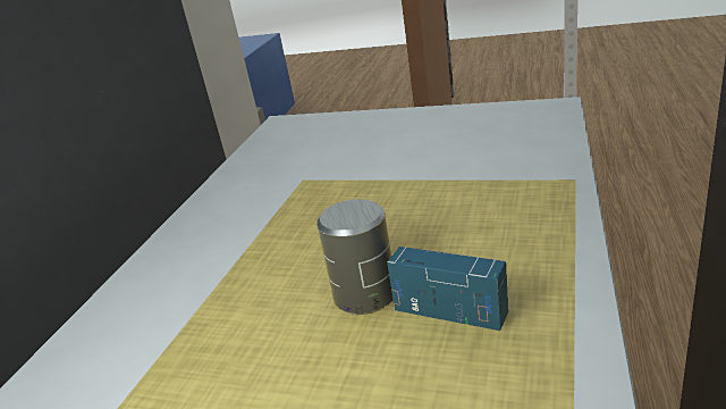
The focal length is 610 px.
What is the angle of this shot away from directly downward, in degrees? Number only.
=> 62
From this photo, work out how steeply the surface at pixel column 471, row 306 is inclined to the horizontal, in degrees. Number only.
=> 90
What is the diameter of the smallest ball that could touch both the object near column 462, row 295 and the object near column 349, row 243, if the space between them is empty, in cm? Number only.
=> 0.7
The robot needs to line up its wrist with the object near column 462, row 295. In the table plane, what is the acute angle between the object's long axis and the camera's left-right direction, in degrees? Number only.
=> 27
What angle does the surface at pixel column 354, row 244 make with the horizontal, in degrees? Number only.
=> 90
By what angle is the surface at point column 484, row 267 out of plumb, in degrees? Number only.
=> 90
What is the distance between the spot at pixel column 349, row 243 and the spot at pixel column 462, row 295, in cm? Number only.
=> 12.6
